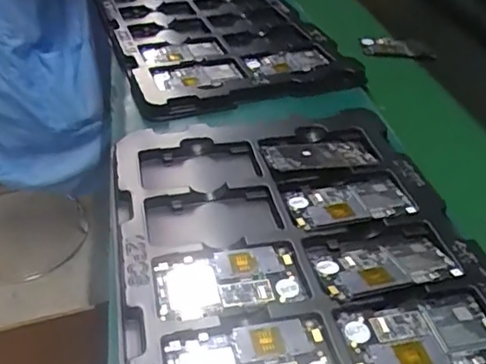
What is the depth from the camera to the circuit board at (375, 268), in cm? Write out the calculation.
Edges: (318, 277), (455, 260)
Actual size parallel to the image plane ≈ 12.5 cm
Size in pixels = √((455 − 318)² + (277 − 260)²) = 138 px
Focal length ≈ 560 px
Depth = focal length × actual size / size in pixels = 560 × 12.5 / 138 = 50.7 cm
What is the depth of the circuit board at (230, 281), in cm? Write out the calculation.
Edges: (155, 293), (298, 269)
Actual size parallel to the image plane ≈ 12.9 cm
Size in pixels = √((298 − 155)² + (293 − 269)²) = 145 px
Depth = focal length × actual size / size in pixels = 560 × 12.9 / 145 = 49.8 cm
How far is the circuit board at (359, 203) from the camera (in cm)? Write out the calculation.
Edges: (289, 211), (406, 193)
Actual size parallel to the image plane ≈ 12.2 cm
Size in pixels = √((406 − 289)² + (211 − 193)²) = 118 px
Depth = focal length × actual size / size in pixels = 560 × 12.2 / 118 = 57.9 cm
